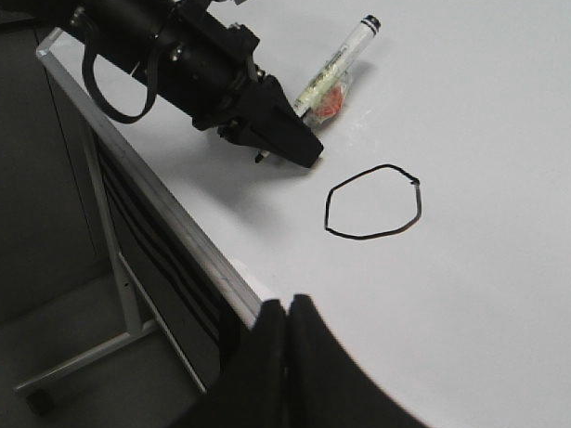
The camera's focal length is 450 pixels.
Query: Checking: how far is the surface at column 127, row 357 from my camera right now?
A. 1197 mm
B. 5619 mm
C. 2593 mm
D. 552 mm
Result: A
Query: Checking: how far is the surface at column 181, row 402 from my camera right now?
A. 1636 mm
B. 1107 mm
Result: B
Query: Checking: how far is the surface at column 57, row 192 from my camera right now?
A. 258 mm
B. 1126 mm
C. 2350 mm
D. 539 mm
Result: B
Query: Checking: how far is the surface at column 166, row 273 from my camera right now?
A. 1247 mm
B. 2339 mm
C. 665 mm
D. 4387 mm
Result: C
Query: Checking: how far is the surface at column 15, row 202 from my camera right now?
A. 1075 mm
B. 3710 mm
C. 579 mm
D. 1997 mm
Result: A
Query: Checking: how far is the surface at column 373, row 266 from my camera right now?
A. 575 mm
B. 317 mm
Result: B
